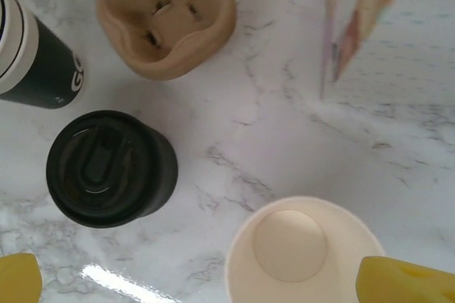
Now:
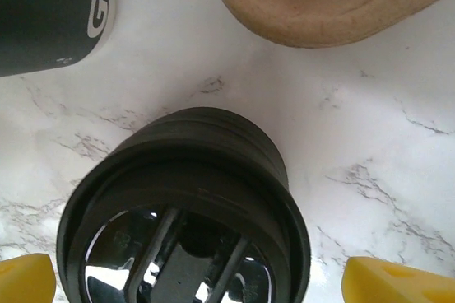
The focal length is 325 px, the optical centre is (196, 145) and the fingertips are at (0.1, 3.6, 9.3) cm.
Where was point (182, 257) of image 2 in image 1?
[99, 149]
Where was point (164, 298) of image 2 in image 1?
[92, 171]
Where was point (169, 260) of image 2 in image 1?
[94, 152]
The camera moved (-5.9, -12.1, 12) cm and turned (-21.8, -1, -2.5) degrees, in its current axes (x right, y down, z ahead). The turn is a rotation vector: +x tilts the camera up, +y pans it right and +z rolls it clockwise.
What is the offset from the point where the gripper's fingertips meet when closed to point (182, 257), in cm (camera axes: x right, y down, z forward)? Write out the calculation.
Match in image 1: (99, 149)
Lens distortion: small
Without the rotation = (99, 149) rotated by (21.8, 1, 2.5) degrees = (101, 15)
Shift in y = 15 - 257 = -242 px
Pixels from centre = 15 - 145 = -130 px
Depth = (focal length * move down - pixels from centre * move ahead) / shift = (325 * (-12.1) - (-130) * 12) / (-242) = (-3932.5 - (-1560)) / (-242) = -2372.5 / (-242) = 9.8 cm
Right of the camera = (x - centre x) * depth / focal length = (182 - 196) * 9.8 / 325 = -0.4 cm
Down from the camera = (y - centre y) * depth / focal length = (257 - 145) * 9.8 / 325 = 3.4 cm
Offset = (right, down, depth) - fingertips = (-0.4, 3.4, 9.8) - (0.1, 3.6, 9.3) = (-0.5, -0.2, 0.5) cm
Between the fingers? maybe
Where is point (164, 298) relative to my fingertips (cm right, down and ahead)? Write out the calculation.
Match in image 1: (92, 171)
Lens distortion: small
Without the rotation = (92, 171) rotated by (21.8, 1, 2.5) degrees = (95, 40)
Shift in y = 40 - 298 = -258 px
Pixels from centre = 40 - 145 = -105 px
Depth = (focal length * move down - pixels from centre * move ahead) / shift = (325 * (-12.1) - (-105) * 12) / (-258) = (-3932.5 - (-1260)) / (-258) = -2672.5 / (-258) = 10.4 cm
Right of the camera = (x - centre x) * depth / focal length = (164 - 196) * 10.4 / 325 = -1.0 cm
Down from the camera = (y - centre y) * depth / focal length = (298 - 145) * 10.4 / 325 = 4.9 cm
Offset = (right, down, depth) - fingertips = (-1.0, 4.9, 10.4) - (0.1, 3.6, 9.3) = (-1.1, 1.3, 1.1) cm
Between the fingers? maybe
